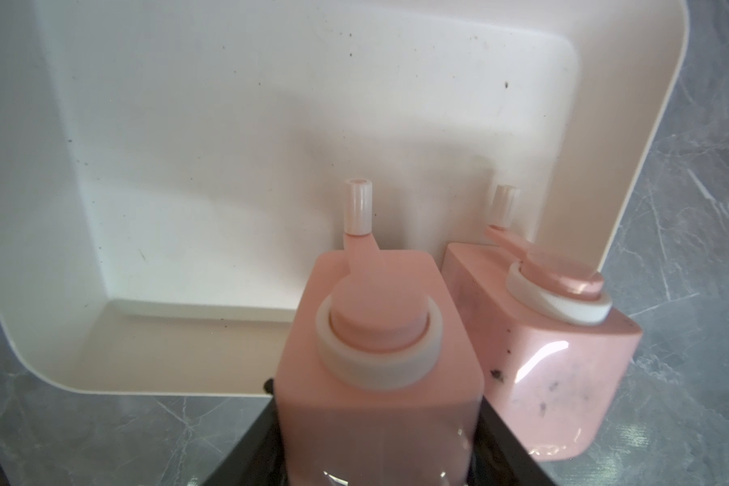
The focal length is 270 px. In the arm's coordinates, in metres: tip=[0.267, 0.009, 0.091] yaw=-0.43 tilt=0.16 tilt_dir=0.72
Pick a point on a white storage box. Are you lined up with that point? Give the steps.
White storage box: at (190, 120)
Going straight down, the gripper lands at: (372, 282)
Offset right in the image ≈ -0.089 m
Offset up in the image ≈ 0.088 m
Image right, in the arm's axes = (cos(yaw), sin(yaw)) = (cos(-0.43), sin(-0.43)) = (0.909, -0.417)
Image up, in the arm's axes = (-sin(yaw), cos(yaw)) = (0.417, 0.909)
Move = offset right × image right + offset up × image up = -0.089 × (0.909, -0.417) + 0.088 × (0.417, 0.909) = (-0.044, 0.117) m
New position = tip + move = (0.267, 0.009) + (-0.044, 0.117) = (0.223, 0.126) m
Length of the move = √((-0.044)² + 0.117²) = 0.125 m
Lined up (within 0.02 m)? 0.125 ≥ 0.02, so no
